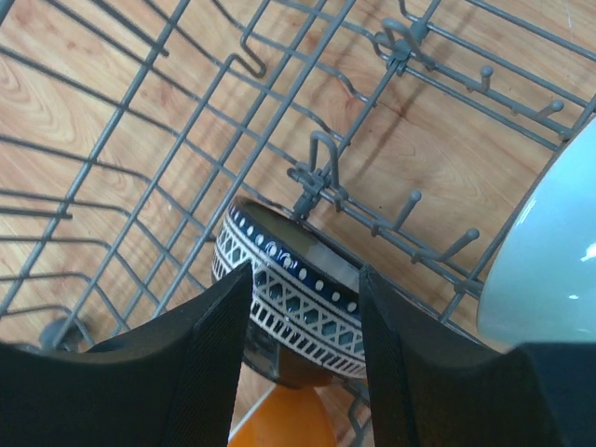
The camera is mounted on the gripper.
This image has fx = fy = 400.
> Can you tell how far the spot at 52,101 is from the camera?
The depth is 37.5 cm.
> Based on this photo, what's the distance between the spot at 17,42 and the spot at 98,81?
Estimated: 10.8 cm.
> Estimate depth: the spot at 54,123.
Depth: 37.2 cm.
